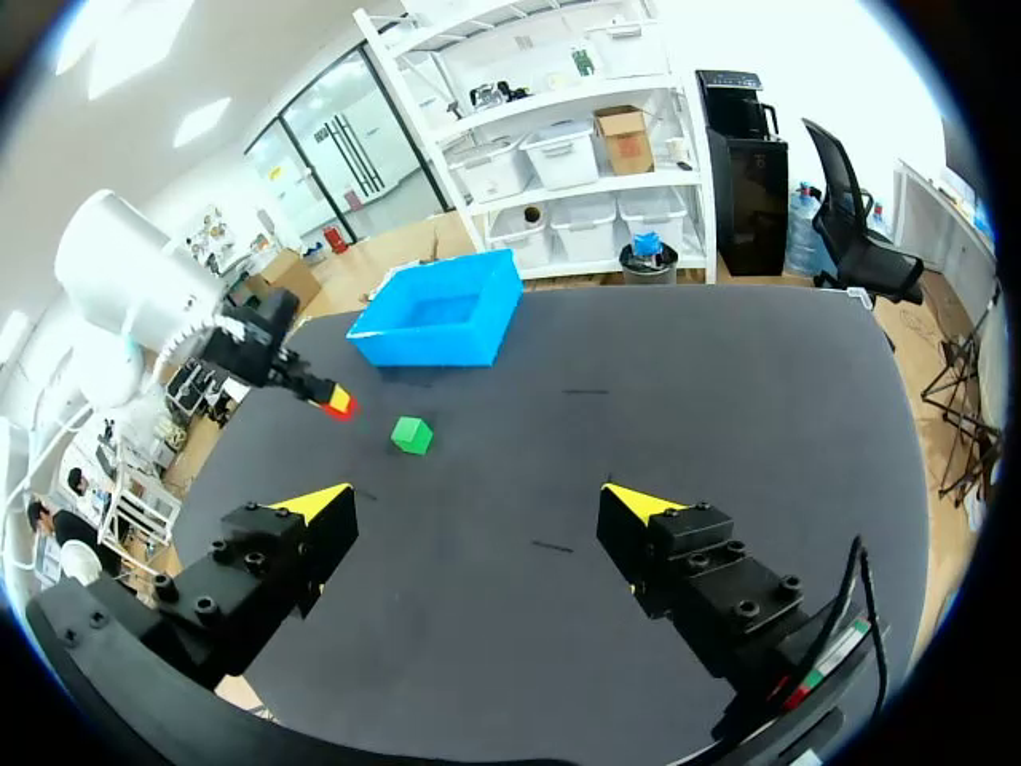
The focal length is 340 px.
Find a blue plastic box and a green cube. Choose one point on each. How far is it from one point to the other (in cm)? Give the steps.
Blue plastic box: pixel (441, 315), depth ~ 54.0 cm
Green cube: pixel (412, 434), depth ~ 35.1 cm
Gap in the image plane ~ 16.0 cm
Depth gap = 54.0 - 35.1 = 18.9 cm
Straight-line distance = sqrt(gap in the image plane**2 + depth gap**2) = sqrt(16.0**2 + 18.9**2) = 24.8 cm
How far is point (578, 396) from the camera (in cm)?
33.8
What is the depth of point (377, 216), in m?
3.644
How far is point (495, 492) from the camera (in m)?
0.300
